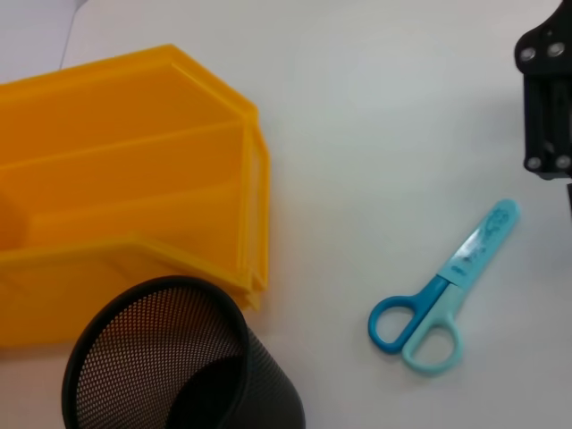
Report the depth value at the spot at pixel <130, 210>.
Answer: About 41.5 cm
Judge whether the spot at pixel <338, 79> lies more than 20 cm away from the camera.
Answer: Yes
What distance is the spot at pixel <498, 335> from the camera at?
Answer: About 29.3 cm
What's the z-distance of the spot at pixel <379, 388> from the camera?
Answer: About 29.4 cm
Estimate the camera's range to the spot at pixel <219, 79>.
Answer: About 34.5 cm
